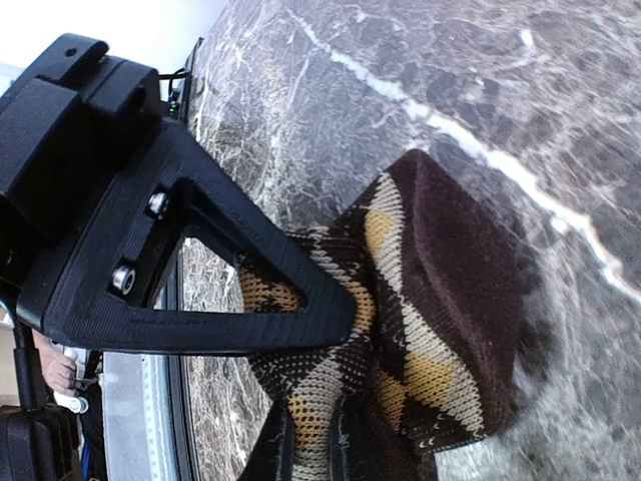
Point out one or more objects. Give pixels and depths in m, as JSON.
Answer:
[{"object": "sock", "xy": [441, 331], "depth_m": 0.074}]

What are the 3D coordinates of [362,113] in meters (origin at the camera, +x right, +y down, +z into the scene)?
(0.020, -0.051, 0.131)

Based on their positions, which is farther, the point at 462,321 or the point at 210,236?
the point at 210,236

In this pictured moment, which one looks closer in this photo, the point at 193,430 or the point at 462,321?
the point at 462,321

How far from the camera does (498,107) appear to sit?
0.084m

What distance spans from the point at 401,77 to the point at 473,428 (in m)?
0.117

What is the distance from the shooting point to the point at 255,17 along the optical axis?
10.83 inches

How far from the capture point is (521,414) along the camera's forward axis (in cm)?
6.4

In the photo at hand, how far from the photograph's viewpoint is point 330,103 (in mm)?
150

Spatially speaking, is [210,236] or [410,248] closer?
[410,248]

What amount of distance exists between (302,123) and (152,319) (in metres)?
0.124

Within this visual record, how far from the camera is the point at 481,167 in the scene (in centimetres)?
8.7

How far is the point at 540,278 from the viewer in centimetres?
6.9

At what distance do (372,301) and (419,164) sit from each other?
1.61 inches

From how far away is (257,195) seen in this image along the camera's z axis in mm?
185

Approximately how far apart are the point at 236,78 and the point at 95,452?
0.939 m

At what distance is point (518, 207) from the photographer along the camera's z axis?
0.250 ft

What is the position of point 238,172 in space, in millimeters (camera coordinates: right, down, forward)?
(-46, -44, 213)
